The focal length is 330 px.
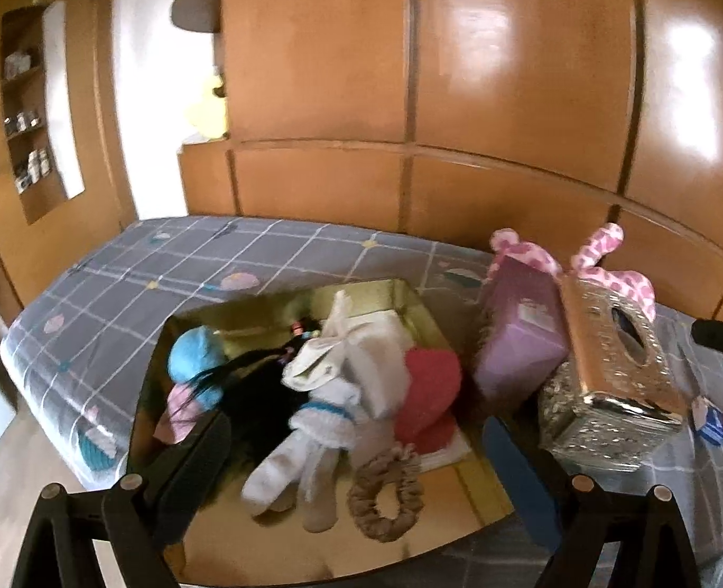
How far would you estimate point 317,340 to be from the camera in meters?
0.253

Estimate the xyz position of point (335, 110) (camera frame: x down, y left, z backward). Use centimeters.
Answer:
(-33.0, 4.5, -51.4)

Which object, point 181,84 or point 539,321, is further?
point 181,84

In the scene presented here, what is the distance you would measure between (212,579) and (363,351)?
0.798 ft

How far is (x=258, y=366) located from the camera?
255 mm

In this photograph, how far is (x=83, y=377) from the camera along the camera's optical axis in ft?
0.945

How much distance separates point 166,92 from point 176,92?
73mm

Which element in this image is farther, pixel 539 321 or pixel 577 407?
pixel 539 321

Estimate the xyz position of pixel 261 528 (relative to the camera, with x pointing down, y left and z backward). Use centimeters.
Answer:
(16.9, 7.3, -18.3)

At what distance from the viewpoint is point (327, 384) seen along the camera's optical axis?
235 millimetres

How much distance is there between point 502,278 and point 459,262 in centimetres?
20.8

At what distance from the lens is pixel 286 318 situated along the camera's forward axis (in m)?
0.359

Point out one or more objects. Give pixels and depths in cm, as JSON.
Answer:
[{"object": "grey checked bed", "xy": [147, 279], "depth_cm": 47.6}, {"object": "black wig", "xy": [258, 401], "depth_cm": 23.5}, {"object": "blue doll", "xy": [195, 358], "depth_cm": 24.1}, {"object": "tissue box", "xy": [618, 374], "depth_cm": 17.5}, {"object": "brown scrunchie", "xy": [386, 495], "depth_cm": 20.8}, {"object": "gold tray", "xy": [459, 520], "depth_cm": 18.9}]

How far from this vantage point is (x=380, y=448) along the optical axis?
0.778 feet

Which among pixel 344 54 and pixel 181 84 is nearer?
pixel 344 54

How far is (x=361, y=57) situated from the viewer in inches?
17.48

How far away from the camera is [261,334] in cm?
35.4

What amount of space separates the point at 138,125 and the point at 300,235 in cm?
148.2
